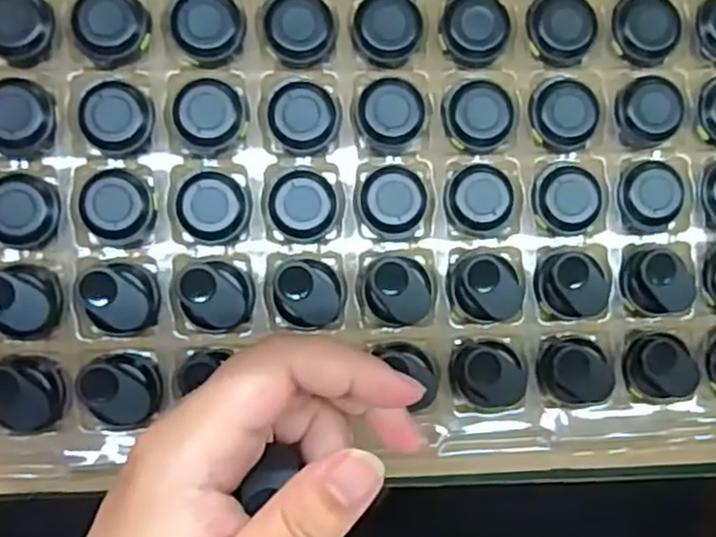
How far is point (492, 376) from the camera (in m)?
0.297
